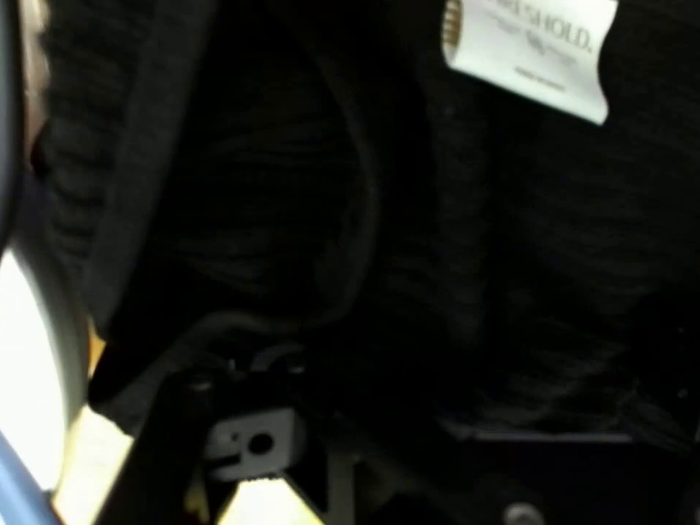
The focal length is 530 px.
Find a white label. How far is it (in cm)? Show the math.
Position in the image: (538, 62)
Edge pixels: (441, 46), (598, 61)
Apparent size = √((598 − 441)² + (61 − 46)²) = 158 px
Real size ≈ 3.6 cm
Distance = focal length × real size / apparent size = 530 × 3.6 / 158 = 12.1 cm
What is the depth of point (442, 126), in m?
0.126
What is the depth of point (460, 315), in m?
0.142
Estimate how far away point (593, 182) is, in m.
0.132
